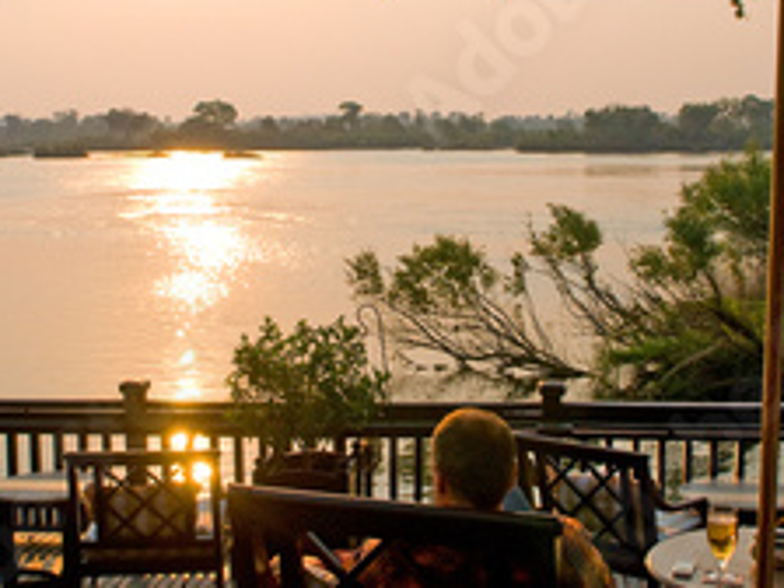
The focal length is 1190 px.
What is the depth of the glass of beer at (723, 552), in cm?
322.1
